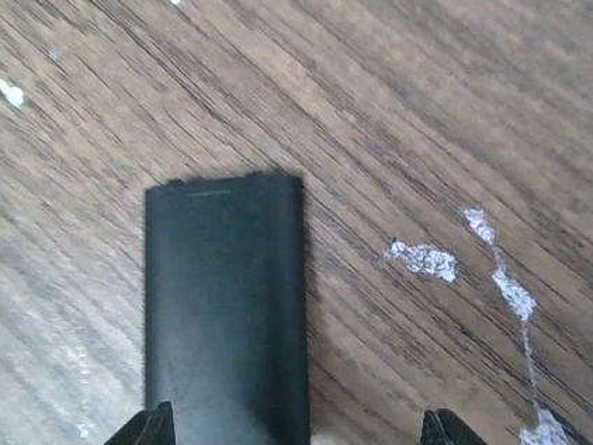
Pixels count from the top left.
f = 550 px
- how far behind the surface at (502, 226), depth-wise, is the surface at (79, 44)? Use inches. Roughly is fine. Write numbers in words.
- One inch
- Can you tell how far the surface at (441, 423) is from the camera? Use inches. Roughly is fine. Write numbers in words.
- Three inches
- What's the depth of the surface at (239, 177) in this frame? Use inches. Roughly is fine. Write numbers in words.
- Five inches
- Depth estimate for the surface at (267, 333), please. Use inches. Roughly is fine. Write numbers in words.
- Five inches
